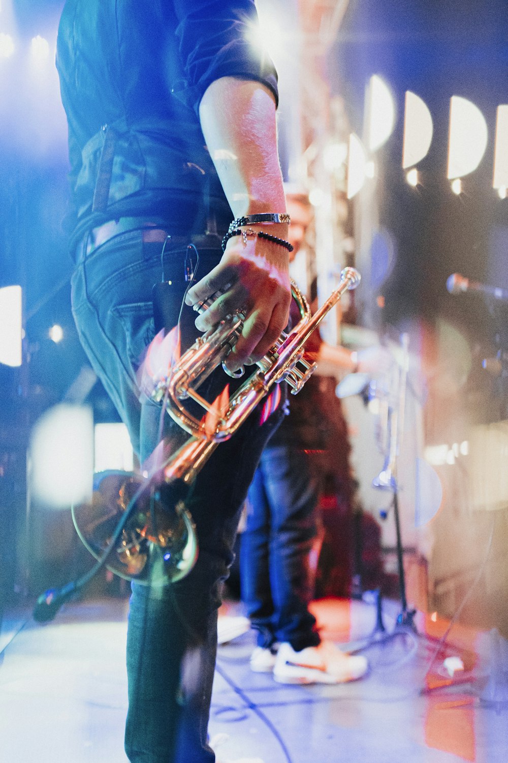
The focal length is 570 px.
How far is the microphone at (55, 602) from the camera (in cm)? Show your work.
Edge pixels: (73, 581), (36, 621)
Real size across the line of sight ≈ 4.6 cm
Size in pixels = √((73 - 36)² + (621 - 581)²) = 54 px
Depth = focal length · real size / size in pixels = 570 · 4.6 / 54 = 48.6 cm
